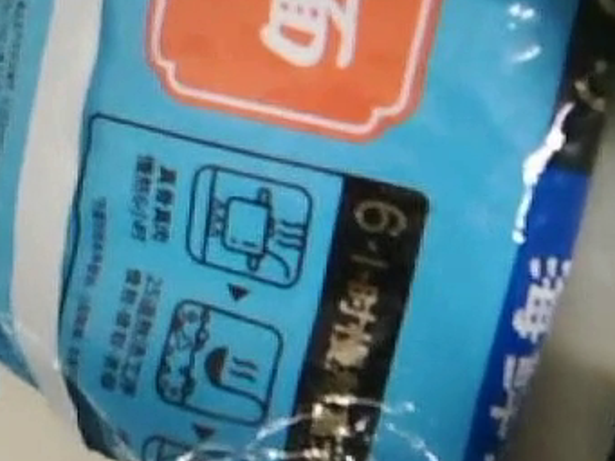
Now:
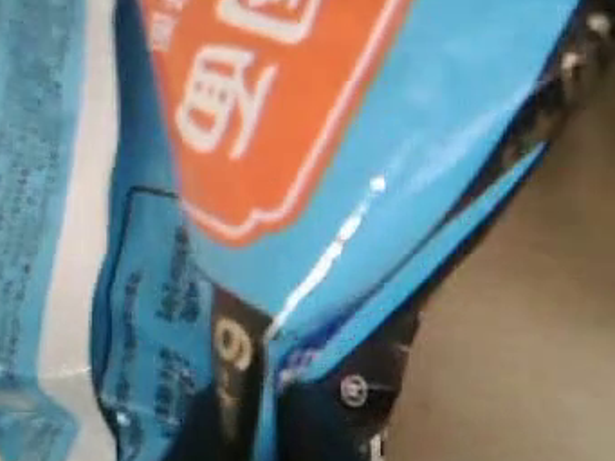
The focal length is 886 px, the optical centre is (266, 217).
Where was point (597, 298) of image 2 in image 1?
hidden
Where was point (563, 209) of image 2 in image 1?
hidden
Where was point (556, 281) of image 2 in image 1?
hidden
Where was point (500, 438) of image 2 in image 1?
hidden
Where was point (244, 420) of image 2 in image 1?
on the gripper
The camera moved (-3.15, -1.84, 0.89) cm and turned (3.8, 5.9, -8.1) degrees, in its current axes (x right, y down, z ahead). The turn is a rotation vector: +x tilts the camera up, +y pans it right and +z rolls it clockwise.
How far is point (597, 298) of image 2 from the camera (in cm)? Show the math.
In image 1: hidden, so can't triangulate
Estimated depth ~ 13.8 cm
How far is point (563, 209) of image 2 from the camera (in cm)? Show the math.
In image 1: hidden, so can't triangulate
Estimated depth ~ 14.3 cm
